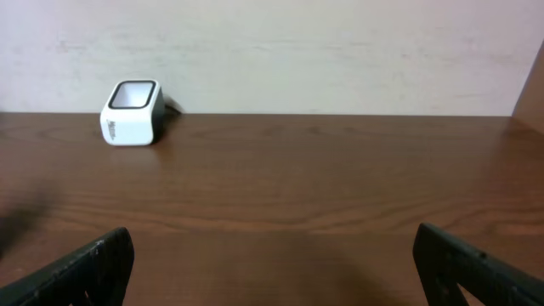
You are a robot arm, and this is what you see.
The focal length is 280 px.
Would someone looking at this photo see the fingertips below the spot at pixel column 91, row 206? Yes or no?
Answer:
yes
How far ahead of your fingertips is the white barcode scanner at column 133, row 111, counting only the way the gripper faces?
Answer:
369 mm
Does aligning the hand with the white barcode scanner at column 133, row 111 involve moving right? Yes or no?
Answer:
no
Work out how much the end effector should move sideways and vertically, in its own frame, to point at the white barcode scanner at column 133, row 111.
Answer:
left 229 mm, then down 57 mm
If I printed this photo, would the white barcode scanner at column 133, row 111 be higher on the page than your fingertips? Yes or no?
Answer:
yes
